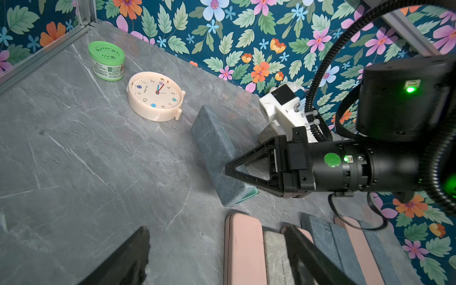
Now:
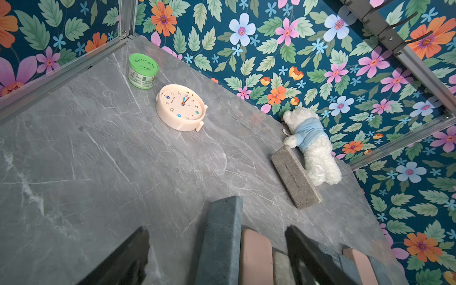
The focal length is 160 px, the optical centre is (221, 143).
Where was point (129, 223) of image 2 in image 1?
[107, 225]
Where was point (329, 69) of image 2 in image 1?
[311, 37]
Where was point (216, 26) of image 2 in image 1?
[185, 1]
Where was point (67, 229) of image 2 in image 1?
[37, 241]
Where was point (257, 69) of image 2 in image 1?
[237, 46]
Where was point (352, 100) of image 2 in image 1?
[337, 67]
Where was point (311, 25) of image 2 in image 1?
out of view
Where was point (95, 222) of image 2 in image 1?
[68, 230]
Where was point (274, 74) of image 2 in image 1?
[255, 49]
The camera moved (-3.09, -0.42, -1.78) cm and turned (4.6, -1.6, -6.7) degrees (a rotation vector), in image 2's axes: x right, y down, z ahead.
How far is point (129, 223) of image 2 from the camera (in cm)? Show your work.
Same point in image 1: (107, 225)
Lens distortion: small, but non-square pixels can throw off triangulation
Depth by eye ~ 25.2 cm
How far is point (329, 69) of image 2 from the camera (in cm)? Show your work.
Same point in image 1: (311, 37)
Lens distortion: small, but non-square pixels can throw off triangulation
Depth by eye ~ 57.1 cm
